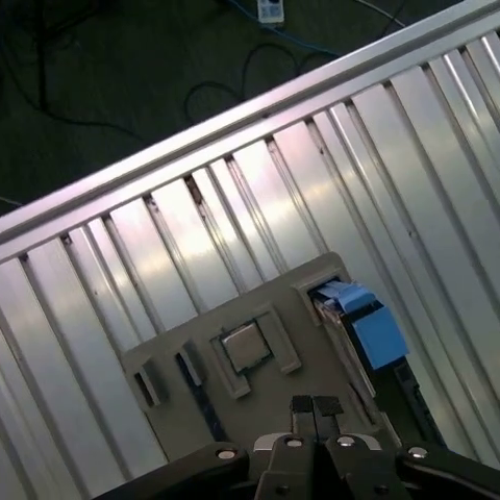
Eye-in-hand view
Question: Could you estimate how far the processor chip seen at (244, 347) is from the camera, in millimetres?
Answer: 344

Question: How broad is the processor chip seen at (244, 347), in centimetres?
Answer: 3.3

